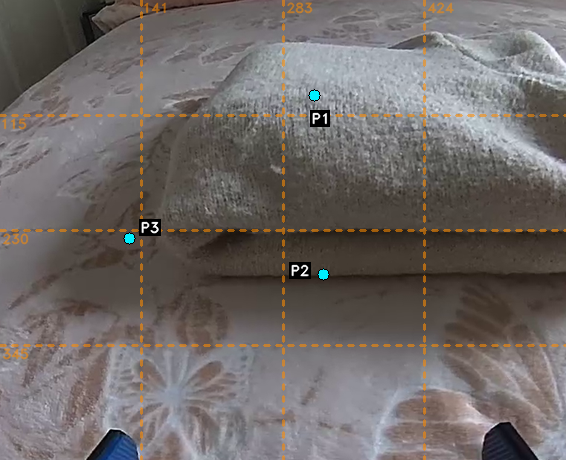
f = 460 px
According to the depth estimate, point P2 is 8 inches from the camera.
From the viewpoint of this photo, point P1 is 8 inches away.
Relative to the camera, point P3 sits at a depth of 10 inches.
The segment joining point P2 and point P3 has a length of 5 inches.
